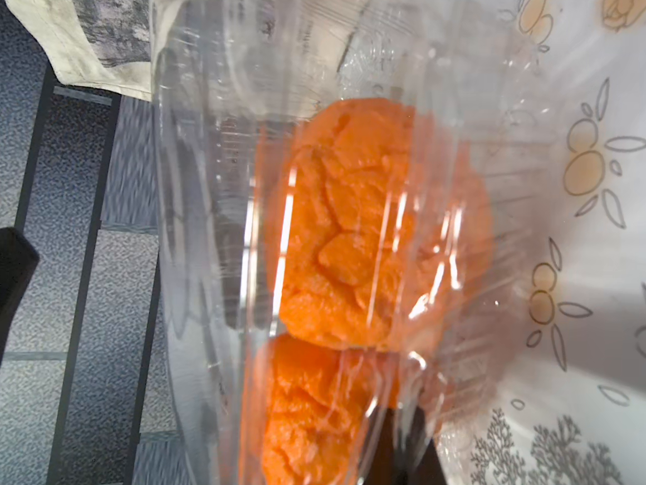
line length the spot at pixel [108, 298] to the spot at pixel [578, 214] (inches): 26
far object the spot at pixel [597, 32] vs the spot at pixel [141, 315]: spot at pixel [141, 315]
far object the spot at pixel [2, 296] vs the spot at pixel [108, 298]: spot at pixel [108, 298]
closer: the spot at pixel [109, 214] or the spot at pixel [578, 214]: spot at pixel [578, 214]
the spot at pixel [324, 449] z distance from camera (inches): 4
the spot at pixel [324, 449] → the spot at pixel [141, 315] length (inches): 24
